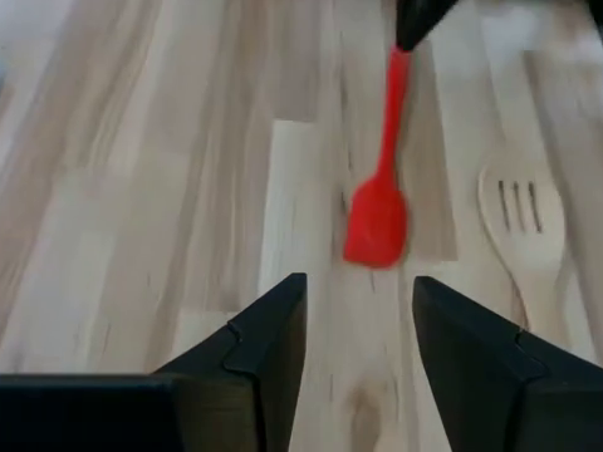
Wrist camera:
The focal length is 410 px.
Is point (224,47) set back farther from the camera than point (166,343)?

Yes.

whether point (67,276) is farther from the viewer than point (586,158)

No.

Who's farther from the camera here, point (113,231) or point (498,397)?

Of the two, point (113,231) and point (498,397), the farther is point (113,231).

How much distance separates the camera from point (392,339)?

Measured from the camera, point (392,339) is 24.6 centimetres away.

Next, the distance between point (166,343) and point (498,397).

In the real scene, point (166,343) and point (498,397) are separated by 20.6 centimetres, point to point.

